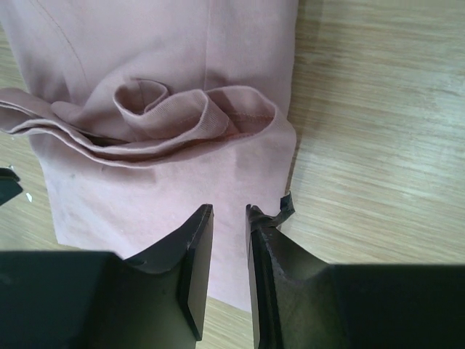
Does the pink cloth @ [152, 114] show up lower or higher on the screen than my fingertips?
higher

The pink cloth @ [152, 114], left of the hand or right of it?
left

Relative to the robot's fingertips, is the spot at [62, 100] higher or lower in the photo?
higher

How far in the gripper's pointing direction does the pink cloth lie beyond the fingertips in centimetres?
3.7 cm

